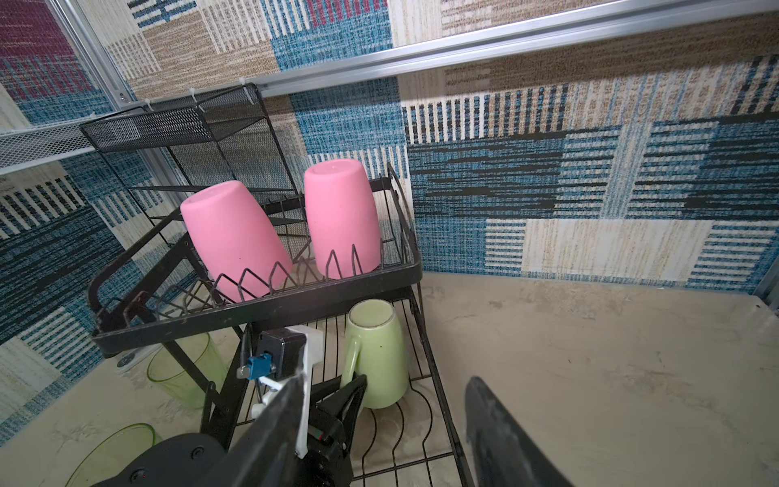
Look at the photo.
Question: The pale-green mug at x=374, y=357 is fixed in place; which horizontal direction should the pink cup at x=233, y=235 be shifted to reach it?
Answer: right

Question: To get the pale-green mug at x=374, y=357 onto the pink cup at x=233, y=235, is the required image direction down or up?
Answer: up

